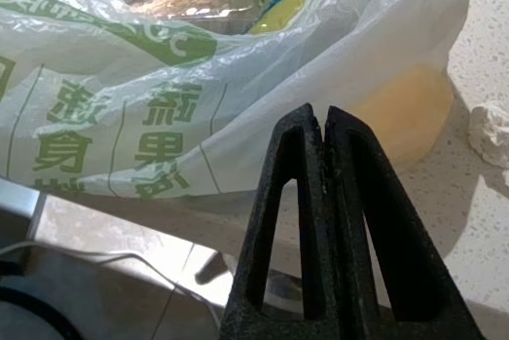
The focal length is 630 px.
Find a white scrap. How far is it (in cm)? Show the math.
Pixel: (496, 129)
Endpoints: (494, 165), (502, 108)
Size in the image = sqrt((502 - 494)^2 + (165 - 108)^2) = 58 px
Actual size: about 4.1 cm
Distance = focal length * actual size / size in the image = 630 * 4.1 / 58 = 44.5 cm
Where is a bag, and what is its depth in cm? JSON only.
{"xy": [90, 96], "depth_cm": 31.6}
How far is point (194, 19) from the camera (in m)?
0.437
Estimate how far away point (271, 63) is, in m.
0.320
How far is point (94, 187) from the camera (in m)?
0.302
